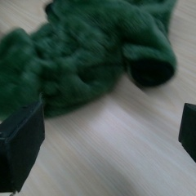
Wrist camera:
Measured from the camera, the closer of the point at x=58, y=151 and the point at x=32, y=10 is the point at x=58, y=151.
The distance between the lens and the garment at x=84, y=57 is 16.4 cm.
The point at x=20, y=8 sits 28.2 cm from the camera.
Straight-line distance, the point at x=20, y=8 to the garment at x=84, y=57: 19.4 cm.
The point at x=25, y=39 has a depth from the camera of 16.1 cm.
